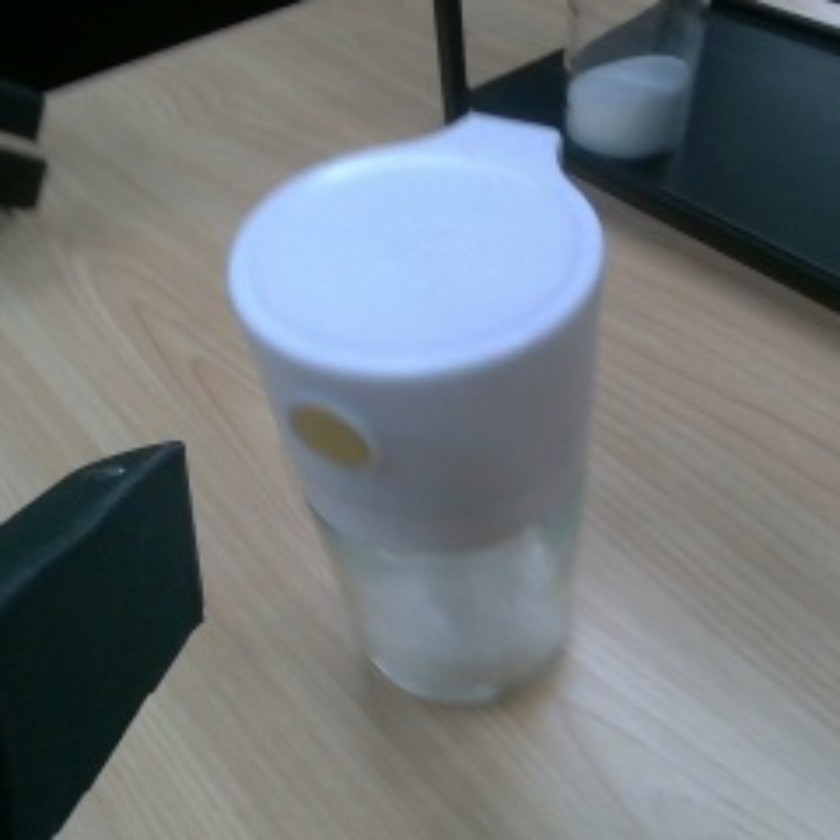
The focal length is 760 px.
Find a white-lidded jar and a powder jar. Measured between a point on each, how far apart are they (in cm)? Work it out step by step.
White-lidded jar: pixel (425, 404), depth ~ 10.6 cm
Powder jar: pixel (635, 82), depth ~ 32.6 cm
Gap across the image ~ 16.0 cm
Depth gap = 32.6 - 10.6 = 22.0 cm
Total distance = sqrt(gap across the image**2 + depth gap**2) = sqrt(16.0**2 + 22.0**2) = 27.2 cm
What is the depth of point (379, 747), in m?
0.194
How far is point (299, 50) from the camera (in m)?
0.471
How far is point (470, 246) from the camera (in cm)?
11.7
